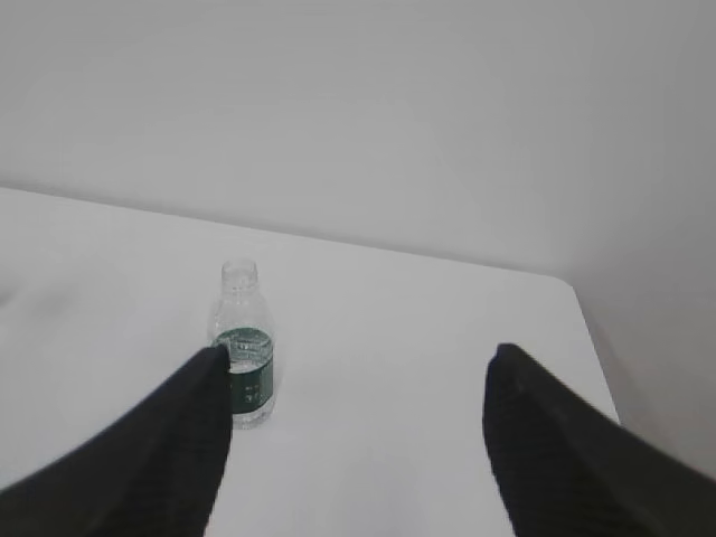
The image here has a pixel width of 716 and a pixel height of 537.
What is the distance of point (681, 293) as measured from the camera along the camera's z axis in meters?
0.79

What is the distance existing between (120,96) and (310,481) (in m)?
0.55

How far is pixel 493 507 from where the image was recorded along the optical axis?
0.49 m

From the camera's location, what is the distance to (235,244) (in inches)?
30.37

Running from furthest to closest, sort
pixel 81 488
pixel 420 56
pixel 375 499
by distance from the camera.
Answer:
pixel 420 56, pixel 375 499, pixel 81 488

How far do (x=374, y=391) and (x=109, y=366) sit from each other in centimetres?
27.5

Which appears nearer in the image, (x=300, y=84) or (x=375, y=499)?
(x=375, y=499)

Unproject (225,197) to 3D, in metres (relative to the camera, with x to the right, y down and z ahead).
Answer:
(-0.200, -0.075, 0.811)

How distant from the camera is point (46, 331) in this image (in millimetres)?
596

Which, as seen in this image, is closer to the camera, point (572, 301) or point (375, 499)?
point (375, 499)

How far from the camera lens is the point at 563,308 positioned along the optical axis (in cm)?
74.3

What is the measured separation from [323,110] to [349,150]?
6.4 cm

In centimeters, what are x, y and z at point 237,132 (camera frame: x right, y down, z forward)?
(-16.7, -15.7, 74.7)

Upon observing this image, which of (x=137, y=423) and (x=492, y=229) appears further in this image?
(x=492, y=229)

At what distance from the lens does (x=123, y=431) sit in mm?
82

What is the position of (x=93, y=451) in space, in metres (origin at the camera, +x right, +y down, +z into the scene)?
(-0.037, 0.028, 0.077)

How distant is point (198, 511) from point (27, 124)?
0.85 metres

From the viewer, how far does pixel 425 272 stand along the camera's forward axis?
2.536ft

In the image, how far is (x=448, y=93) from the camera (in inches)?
26.52

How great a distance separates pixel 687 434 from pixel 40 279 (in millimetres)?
1038

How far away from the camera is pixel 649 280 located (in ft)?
2.59

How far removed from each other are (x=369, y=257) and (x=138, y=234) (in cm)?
32.3

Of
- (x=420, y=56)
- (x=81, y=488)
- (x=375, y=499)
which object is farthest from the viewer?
(x=420, y=56)
